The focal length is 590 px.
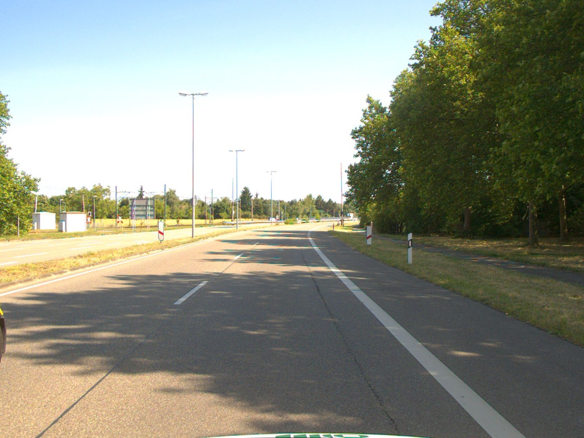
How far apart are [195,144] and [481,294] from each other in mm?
33800

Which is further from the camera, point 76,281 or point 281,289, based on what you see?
point 76,281

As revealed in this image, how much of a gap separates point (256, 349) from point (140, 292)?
5.95 meters

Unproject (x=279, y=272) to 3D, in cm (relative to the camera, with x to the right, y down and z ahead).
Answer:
(-37, 149, 1741)

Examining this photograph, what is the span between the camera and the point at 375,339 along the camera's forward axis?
7.65m

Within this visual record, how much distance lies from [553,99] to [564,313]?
1328 centimetres

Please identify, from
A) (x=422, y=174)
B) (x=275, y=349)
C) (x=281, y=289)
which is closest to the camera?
(x=275, y=349)

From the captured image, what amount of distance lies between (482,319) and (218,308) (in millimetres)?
4361

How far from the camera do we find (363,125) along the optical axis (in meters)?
64.1

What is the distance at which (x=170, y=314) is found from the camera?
951cm

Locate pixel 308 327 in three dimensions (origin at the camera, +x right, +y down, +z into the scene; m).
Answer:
(0.24, 1.49, 8.50)

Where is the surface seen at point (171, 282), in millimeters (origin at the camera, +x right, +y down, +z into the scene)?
(-3000, 1495, 14622)

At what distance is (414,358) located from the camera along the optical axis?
21.8 feet

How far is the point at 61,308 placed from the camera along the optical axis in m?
10.1

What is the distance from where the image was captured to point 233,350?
273 inches

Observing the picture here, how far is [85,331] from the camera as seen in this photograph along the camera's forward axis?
7.99 metres

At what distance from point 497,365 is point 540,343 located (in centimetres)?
150

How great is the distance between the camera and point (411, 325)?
28.8 ft

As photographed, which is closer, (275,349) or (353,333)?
(275,349)

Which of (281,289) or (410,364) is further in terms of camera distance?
(281,289)

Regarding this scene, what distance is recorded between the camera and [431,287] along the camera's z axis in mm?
13692

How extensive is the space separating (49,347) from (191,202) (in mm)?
36418

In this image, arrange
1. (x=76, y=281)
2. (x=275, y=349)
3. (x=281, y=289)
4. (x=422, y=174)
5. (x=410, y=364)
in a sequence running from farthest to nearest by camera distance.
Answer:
1. (x=422, y=174)
2. (x=76, y=281)
3. (x=281, y=289)
4. (x=275, y=349)
5. (x=410, y=364)
